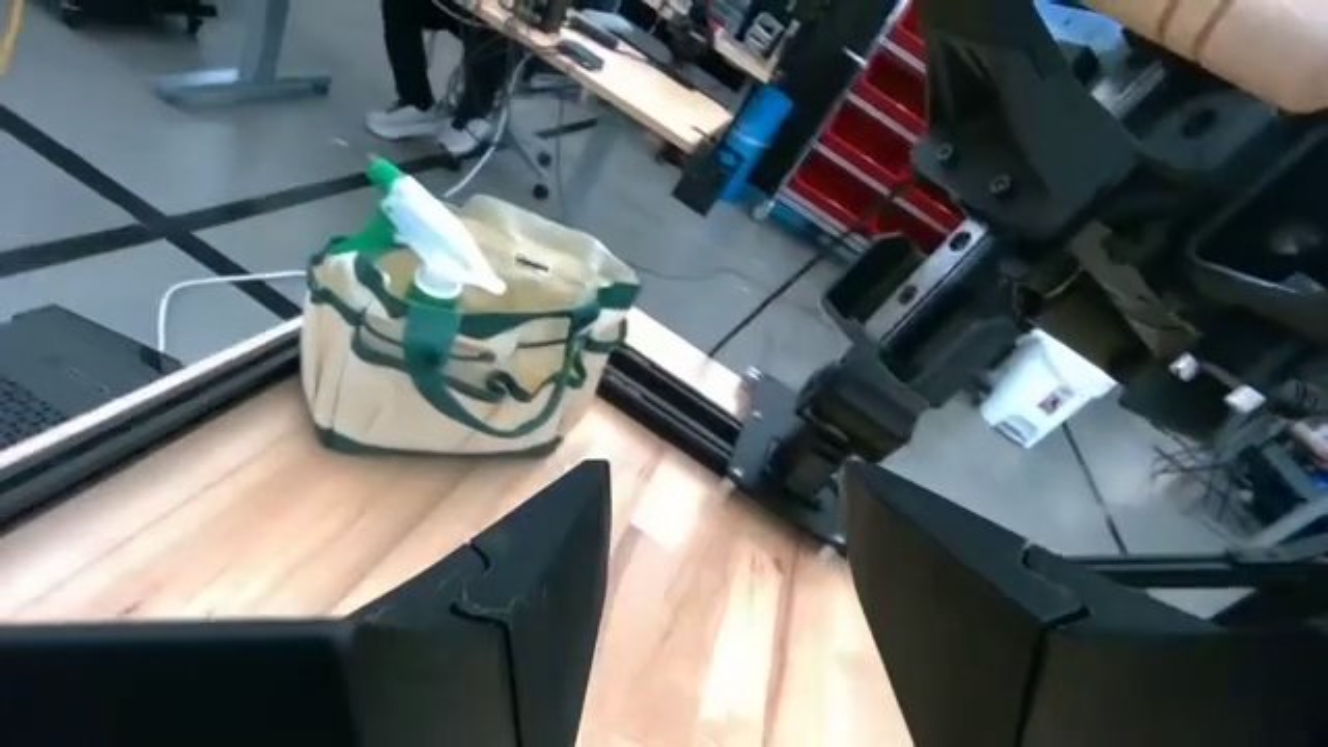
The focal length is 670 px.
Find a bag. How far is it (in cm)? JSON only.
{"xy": [436, 380], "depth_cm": 33.5}
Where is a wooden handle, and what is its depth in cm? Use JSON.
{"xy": [1256, 40], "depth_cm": 11.3}
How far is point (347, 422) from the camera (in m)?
0.405
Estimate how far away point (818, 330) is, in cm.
347.5
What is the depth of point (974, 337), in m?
0.182
